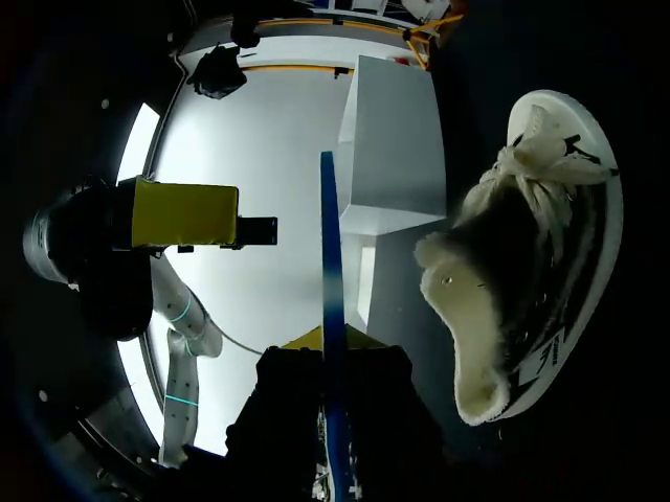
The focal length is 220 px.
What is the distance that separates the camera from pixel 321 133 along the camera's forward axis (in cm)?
151.5

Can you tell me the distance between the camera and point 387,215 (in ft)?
1.070

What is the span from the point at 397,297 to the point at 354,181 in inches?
11.19

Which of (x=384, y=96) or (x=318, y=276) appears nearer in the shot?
(x=384, y=96)

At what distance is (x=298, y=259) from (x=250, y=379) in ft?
3.761

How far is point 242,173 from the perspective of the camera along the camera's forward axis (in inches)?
59.15

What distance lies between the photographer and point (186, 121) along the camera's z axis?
143.9 cm

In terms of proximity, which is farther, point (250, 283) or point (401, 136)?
point (250, 283)

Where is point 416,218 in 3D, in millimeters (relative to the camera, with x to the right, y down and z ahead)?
(120, -46, 315)

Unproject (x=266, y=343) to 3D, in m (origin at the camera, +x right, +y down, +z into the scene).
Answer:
(-0.551, 0.749, 1.572)

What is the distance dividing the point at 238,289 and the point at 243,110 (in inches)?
57.66

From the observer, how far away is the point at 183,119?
1.436 m

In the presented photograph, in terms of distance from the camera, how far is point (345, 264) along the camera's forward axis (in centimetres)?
160.7

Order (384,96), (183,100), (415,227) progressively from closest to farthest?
(384,96) → (415,227) → (183,100)

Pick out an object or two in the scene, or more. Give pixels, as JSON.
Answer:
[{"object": "shoe", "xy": [530, 272]}]

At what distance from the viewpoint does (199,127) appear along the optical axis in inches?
57.06

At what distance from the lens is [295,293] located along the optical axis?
1.579 meters

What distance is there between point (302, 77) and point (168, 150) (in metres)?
1.365
